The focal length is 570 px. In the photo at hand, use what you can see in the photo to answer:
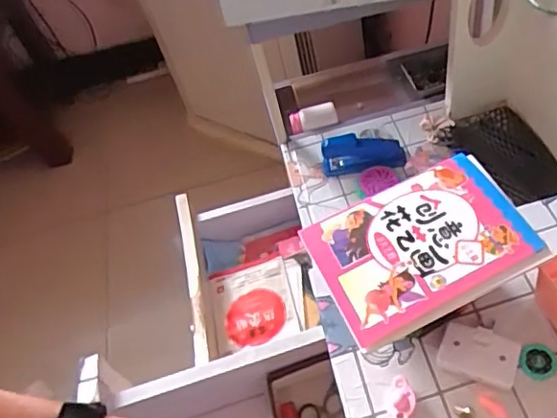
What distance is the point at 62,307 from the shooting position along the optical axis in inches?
89.97

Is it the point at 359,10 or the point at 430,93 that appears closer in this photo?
the point at 359,10

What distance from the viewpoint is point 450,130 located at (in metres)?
0.863

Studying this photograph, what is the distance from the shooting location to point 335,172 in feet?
2.922

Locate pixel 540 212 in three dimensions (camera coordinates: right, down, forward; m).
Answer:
(0.280, 0.004, 0.580)

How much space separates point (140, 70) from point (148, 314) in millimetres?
926

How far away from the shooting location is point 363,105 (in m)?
1.026

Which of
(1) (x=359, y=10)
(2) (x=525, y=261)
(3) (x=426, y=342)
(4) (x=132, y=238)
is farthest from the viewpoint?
(4) (x=132, y=238)

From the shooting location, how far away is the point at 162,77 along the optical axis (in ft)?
7.260

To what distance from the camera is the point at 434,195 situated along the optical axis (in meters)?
0.520

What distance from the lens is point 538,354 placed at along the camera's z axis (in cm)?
49.3

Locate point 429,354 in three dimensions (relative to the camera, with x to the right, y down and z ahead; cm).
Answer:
(13.7, 12.9, 51.1)

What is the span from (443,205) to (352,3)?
1.182ft

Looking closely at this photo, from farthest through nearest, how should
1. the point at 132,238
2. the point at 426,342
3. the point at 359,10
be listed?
the point at 132,238 → the point at 359,10 → the point at 426,342

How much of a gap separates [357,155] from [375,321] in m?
0.444

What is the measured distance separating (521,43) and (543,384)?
20.08 inches

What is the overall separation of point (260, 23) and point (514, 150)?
416 mm

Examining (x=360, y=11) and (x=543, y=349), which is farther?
(x=360, y=11)

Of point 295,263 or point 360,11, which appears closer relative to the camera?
point 360,11

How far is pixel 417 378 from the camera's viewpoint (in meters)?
0.507

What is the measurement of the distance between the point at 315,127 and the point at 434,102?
210 millimetres

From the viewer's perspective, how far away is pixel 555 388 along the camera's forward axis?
47.2 cm

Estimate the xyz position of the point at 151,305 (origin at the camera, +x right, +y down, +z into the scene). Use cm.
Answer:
(-45.5, 35.1, 227.9)
